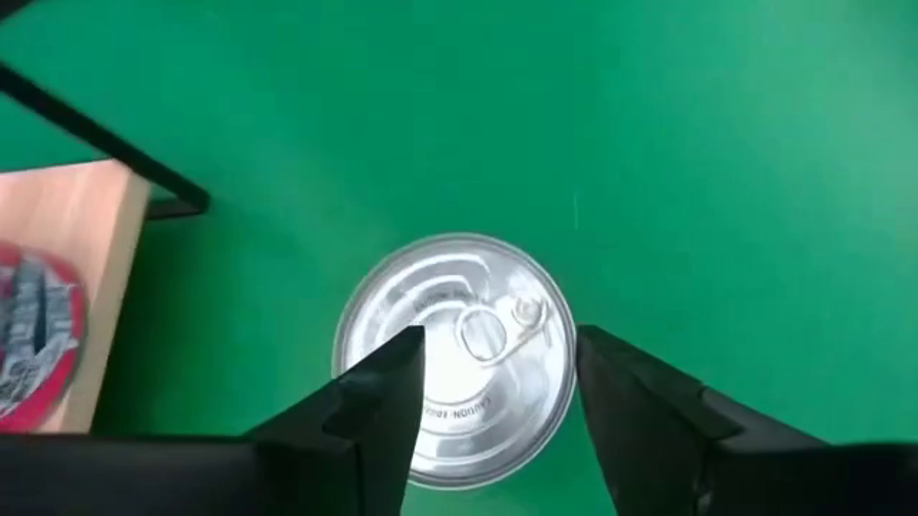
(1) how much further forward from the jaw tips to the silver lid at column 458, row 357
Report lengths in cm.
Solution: 3.4 centimeters
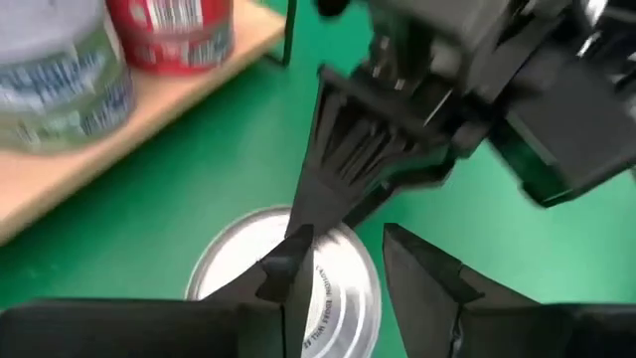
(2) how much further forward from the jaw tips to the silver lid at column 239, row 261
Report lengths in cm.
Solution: 2.9 centimeters
